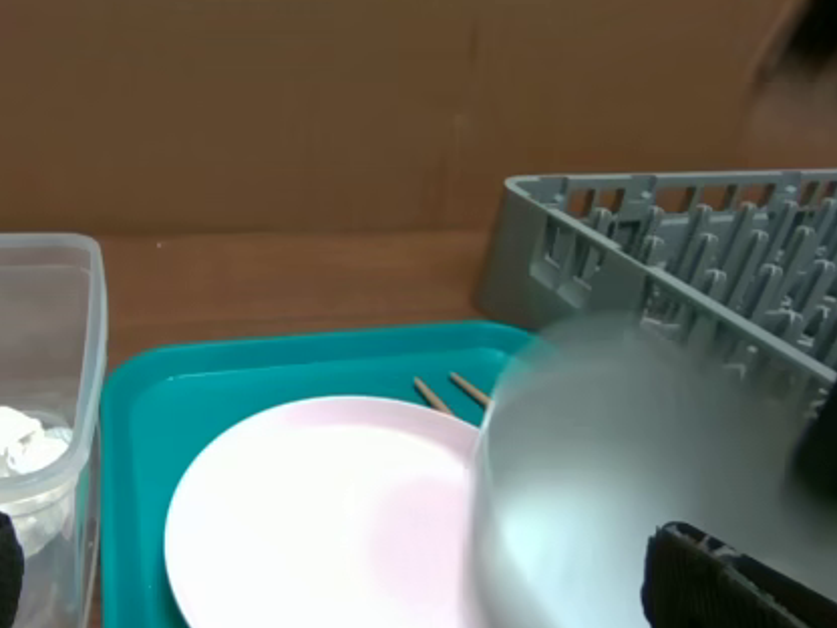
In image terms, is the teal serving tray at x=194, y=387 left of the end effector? yes
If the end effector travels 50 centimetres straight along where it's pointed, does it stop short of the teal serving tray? no
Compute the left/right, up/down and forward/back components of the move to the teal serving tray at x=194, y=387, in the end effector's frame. 8.7 centimetres to the left; 14.2 centimetres down; 27.0 centimetres forward
